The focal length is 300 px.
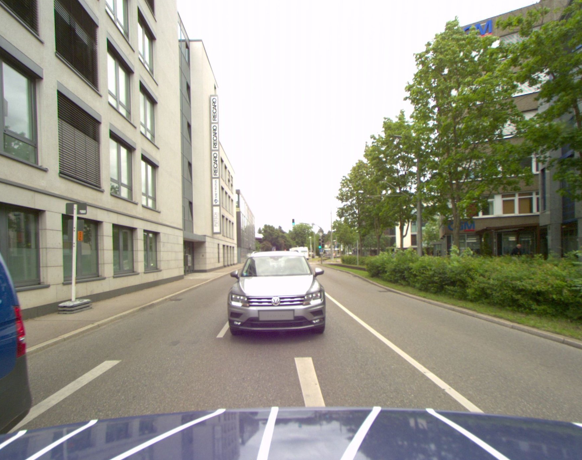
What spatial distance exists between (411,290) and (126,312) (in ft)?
34.3

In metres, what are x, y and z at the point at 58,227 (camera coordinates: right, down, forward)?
(-6.57, -0.06, 8.22)

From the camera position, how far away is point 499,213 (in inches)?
1067

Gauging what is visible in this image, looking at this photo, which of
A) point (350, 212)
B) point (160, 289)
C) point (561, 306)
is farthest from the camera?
point (350, 212)

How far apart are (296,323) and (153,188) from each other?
45.3 ft

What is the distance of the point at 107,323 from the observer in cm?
722

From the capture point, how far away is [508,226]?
26.7m

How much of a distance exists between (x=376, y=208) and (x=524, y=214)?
12.1m

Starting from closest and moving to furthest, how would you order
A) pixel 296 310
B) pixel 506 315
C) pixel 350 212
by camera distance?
pixel 296 310, pixel 506 315, pixel 350 212

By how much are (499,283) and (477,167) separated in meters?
14.4

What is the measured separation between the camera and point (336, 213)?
41330mm

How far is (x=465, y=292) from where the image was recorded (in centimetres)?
901

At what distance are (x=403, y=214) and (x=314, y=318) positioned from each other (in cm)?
2508

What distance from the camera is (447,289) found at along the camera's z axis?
10455mm

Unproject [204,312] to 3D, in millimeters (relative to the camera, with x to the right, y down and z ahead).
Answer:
(-2630, 2501, 8827)

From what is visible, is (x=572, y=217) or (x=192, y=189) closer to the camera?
(x=572, y=217)

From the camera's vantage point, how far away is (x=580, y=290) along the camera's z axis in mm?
5738

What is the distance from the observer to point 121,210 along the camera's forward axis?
11.8m

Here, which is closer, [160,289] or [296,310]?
[296,310]

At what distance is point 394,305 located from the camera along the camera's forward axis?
9906 millimetres

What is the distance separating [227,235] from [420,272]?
1149 inches

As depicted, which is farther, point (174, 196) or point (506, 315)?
point (174, 196)

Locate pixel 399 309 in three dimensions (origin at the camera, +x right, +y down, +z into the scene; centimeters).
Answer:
(335, 246, 936)
